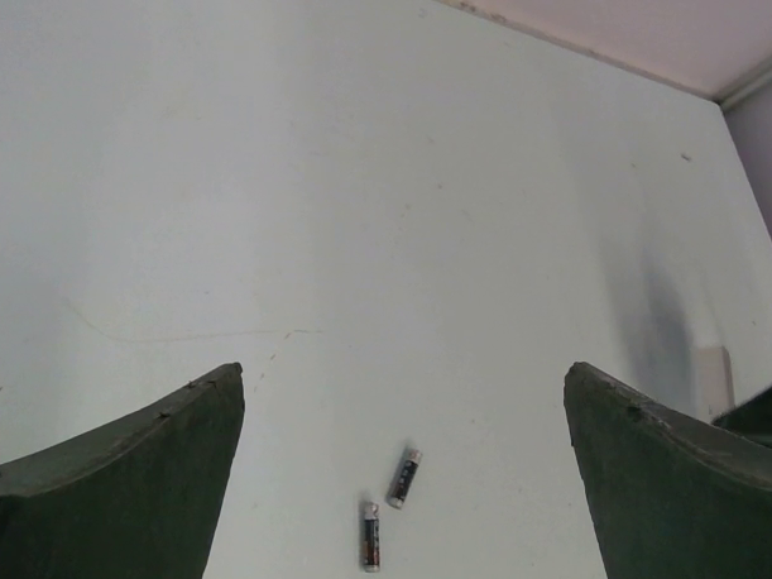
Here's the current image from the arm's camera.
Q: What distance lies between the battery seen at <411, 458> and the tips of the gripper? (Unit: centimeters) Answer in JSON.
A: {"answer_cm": 26.8}
